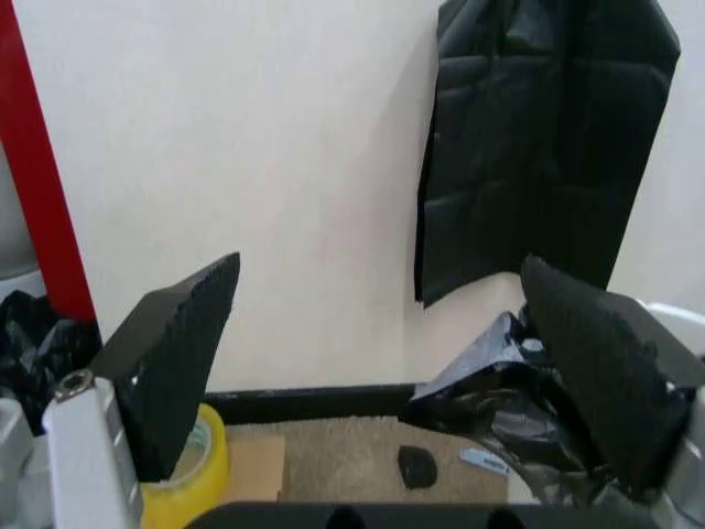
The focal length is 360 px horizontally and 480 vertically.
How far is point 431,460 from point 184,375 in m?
0.561

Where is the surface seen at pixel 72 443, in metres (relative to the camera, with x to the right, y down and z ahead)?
(-0.049, 0.023, 0.061)

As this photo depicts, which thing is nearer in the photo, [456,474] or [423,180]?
[423,180]

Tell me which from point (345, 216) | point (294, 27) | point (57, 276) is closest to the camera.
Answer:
point (294, 27)

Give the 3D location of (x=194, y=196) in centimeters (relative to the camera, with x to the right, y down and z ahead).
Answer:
(-21.2, -7.0, 47.3)

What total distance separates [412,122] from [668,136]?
14.64 inches

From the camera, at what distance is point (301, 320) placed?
556 millimetres

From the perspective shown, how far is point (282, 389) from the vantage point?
601 mm

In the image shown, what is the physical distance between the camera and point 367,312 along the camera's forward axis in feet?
1.844

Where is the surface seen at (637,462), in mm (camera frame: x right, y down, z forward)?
(62, 32, 77)

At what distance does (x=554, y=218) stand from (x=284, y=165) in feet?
1.232

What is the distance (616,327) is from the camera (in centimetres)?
8.6

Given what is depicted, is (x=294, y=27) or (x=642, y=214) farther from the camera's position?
(x=642, y=214)

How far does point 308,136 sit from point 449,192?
18.8cm

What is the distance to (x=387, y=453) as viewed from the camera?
23.01 inches

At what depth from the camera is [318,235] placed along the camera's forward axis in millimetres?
509

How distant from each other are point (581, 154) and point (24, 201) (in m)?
0.859

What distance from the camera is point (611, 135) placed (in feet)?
1.451

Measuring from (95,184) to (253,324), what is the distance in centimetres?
25.2

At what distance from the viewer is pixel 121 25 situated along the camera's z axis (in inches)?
15.64

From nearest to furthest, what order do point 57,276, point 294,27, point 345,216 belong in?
point 294,27, point 345,216, point 57,276

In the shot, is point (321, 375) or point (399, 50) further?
point (321, 375)

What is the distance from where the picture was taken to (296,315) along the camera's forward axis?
1.810 feet
